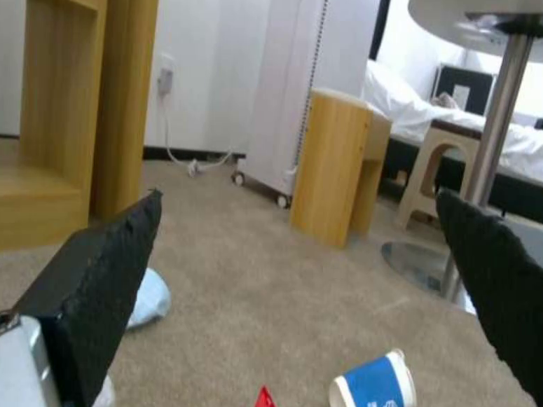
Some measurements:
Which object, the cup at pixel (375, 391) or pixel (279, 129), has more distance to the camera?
Pixel (279, 129)

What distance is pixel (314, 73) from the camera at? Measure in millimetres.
1476 mm

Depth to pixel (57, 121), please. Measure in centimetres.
83.9 cm

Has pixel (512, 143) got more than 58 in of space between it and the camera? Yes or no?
Yes

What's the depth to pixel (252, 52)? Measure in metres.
2.034 m

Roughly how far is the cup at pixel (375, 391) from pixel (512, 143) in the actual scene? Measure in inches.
84.6 in

